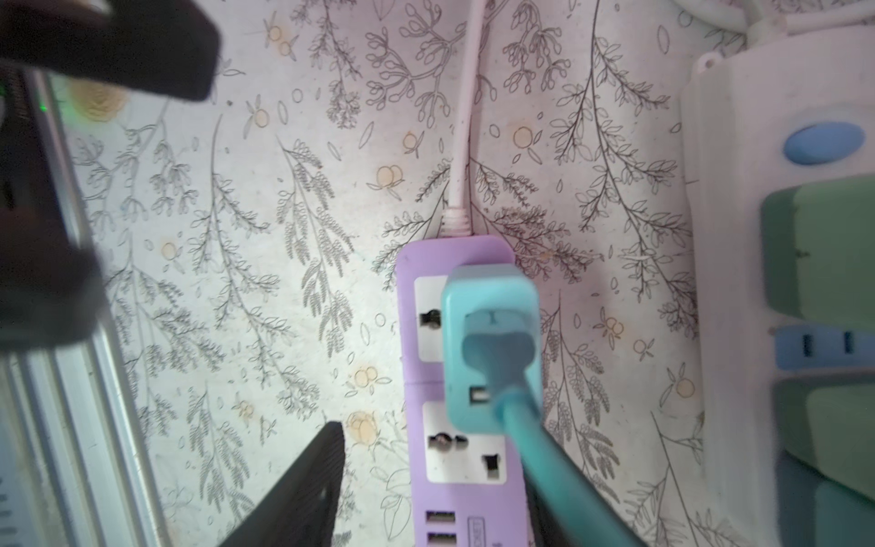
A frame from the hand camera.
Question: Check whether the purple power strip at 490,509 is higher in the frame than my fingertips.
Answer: No.

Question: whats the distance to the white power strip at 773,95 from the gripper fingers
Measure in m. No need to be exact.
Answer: ~0.16 metres.

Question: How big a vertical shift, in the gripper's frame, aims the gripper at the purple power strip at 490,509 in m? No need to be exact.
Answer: Down by 0.06 metres.

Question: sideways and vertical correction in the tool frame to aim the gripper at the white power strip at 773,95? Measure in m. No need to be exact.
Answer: Right by 0.12 metres and up by 0.09 metres.

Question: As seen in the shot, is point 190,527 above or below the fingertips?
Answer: Below.

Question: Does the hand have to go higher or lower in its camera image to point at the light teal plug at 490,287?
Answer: Up.

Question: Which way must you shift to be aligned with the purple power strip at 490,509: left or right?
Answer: Right.

